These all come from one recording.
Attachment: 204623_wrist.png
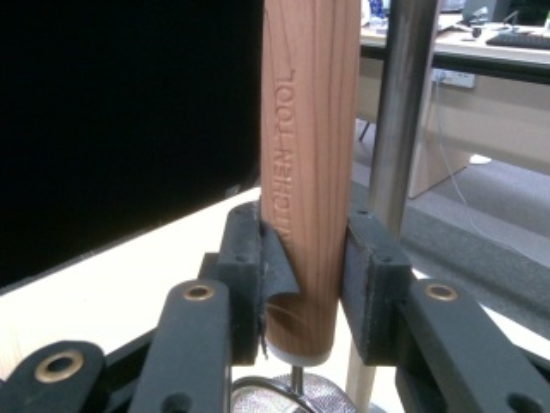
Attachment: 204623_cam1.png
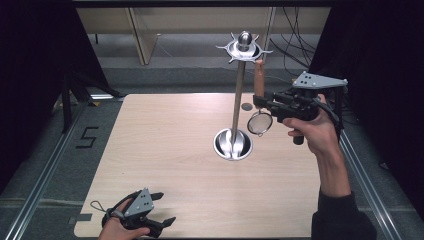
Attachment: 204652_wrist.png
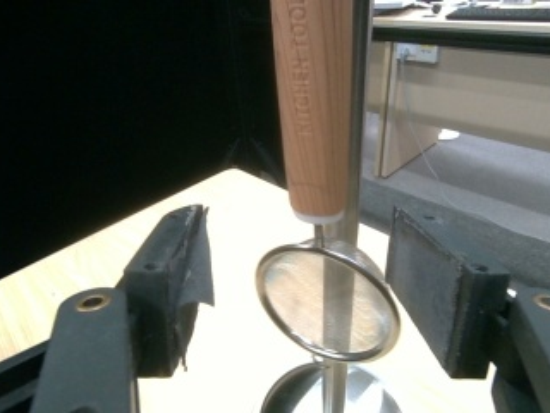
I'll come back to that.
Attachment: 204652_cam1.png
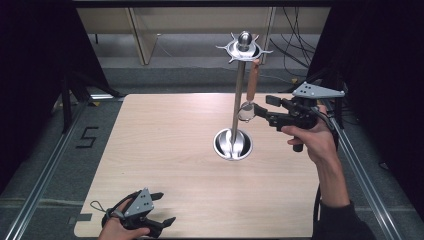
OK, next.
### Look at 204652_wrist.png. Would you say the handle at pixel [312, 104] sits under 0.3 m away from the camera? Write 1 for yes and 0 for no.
1

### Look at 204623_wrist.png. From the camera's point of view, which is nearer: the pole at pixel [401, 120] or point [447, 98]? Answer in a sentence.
In the comparison between the pole at pixel [401, 120] and point [447, 98], the closer to the camera is the pole at pixel [401, 120].

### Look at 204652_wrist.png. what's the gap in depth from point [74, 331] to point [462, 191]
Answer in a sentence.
Relative to point [74, 331], point [462, 191] is further back by 1.84 m.

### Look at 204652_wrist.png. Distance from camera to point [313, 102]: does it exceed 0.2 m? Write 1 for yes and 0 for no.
0

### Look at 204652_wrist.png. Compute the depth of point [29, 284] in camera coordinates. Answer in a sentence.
The camera is separated from point [29, 284] by 0.52 m.

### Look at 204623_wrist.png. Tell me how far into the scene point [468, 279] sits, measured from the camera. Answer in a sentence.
Point [468, 279] is at a depth of 1.52 m.

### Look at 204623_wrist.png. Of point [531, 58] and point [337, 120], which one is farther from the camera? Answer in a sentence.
Of point [337, 120] and point [531, 58], the one farther from the camera is point [531, 58].

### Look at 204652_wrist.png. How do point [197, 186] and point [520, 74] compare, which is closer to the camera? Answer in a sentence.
Of point [197, 186] and point [520, 74], the lower depth value goes to point [197, 186].

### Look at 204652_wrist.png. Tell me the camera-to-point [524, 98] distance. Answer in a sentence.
Measured from the camera, point [524, 98] is 1.45 m away.

